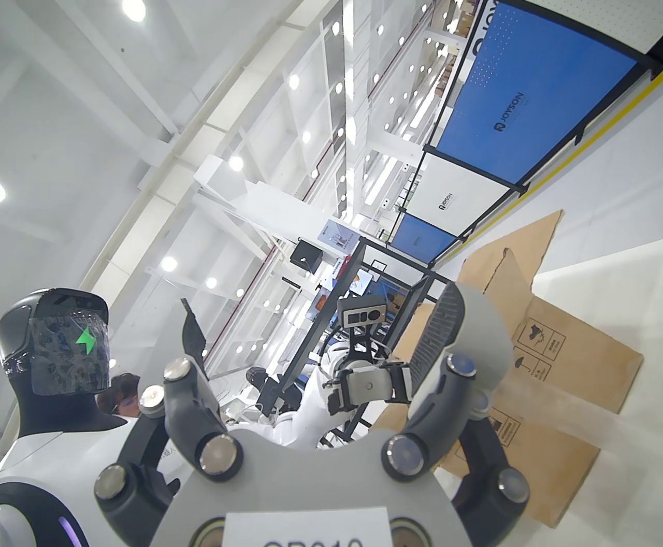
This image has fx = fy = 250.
Verify: pixel [65, 307] has smaller depth from the camera than pixel [537, 366].
No.

Verify: pixel [532, 422] has smaller depth from the camera than pixel [60, 384].
Yes.

Verify: pixel [160, 414] has smaller depth from the camera than pixel [580, 194].
Yes.

At what distance from the camera does pixel [371, 525] appear, in cm? Round it. Spell it out.
Five centimetres.

How far does pixel [65, 307] sit from pixel [160, 414], in cm? Round it. Spell it out.
Fifty-four centimetres.

Measure the straight-line distance from pixel [580, 194] to pixel [532, 422]. Answer in cm. Round it. Spell it out.
Two hundred twelve centimetres.

